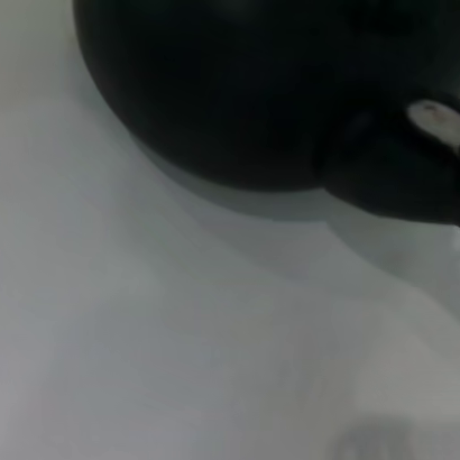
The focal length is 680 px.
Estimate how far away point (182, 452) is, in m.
0.206
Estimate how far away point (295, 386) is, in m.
0.215
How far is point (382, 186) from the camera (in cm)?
17.4
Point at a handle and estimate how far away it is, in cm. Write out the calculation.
Location: (404, 157)
Edge pixels: (398, 218), (426, 92)
Size in pixels = sqrt((426 - 398)^2 + (218 - 92)^2) = 129 px
True size: about 3.4 cm
Distance = focal length * true size / size in pixels = 680 * 3.4 / 129 = 17.9 cm
